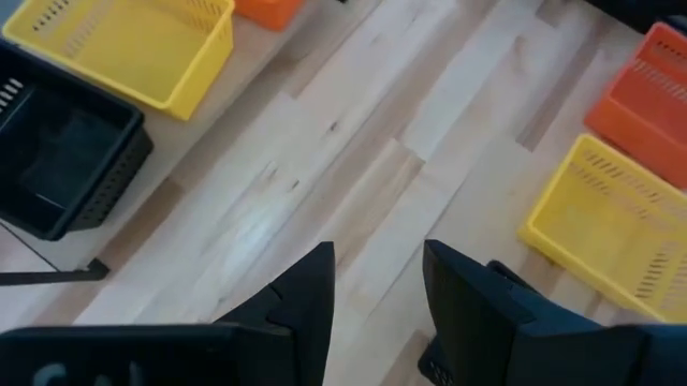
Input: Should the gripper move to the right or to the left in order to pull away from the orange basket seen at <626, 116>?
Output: Left
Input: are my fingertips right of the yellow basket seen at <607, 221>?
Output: No
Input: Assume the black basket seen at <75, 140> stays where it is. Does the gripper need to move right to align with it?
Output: No
